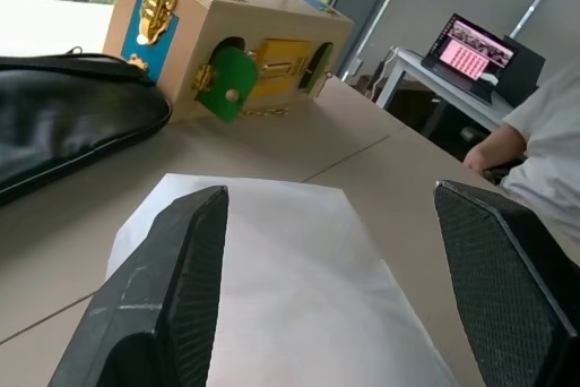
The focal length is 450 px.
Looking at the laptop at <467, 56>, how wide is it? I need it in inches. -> ~10.5 inches
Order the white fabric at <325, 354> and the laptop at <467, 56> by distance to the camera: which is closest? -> the white fabric
